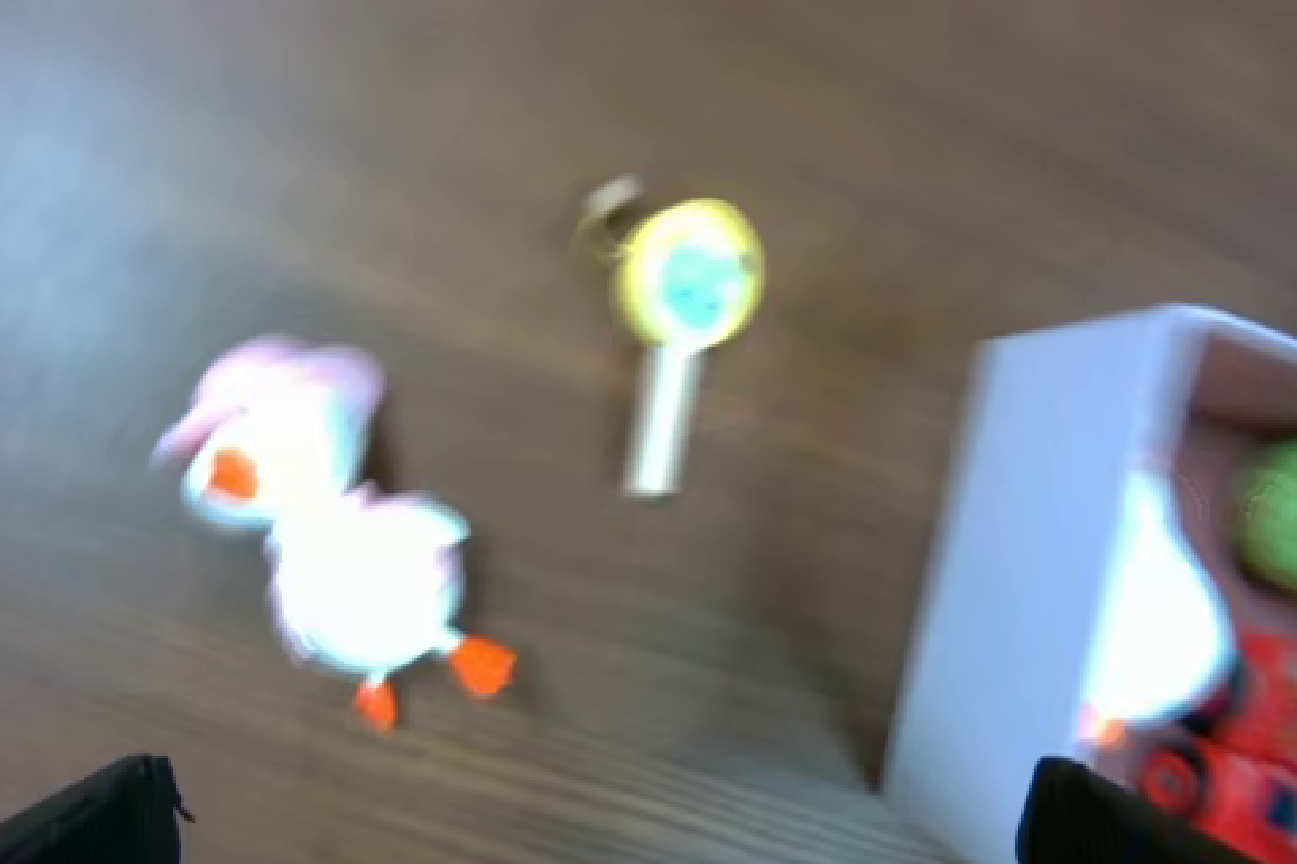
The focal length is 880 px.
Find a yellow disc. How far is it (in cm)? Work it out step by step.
Location: (691, 274)
Edges: (665, 213), (716, 341)
Size in the image = sqrt((716 - 665)^2 + (341 - 213)^2) = 138 px
True size: about 4.7 cm
Distance from the camera = focal length * true size / size in the image = 880 * 4.7 / 138 = 30.0 cm
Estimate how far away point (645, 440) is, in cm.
30.7
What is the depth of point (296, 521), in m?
0.253
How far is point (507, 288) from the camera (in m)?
0.307
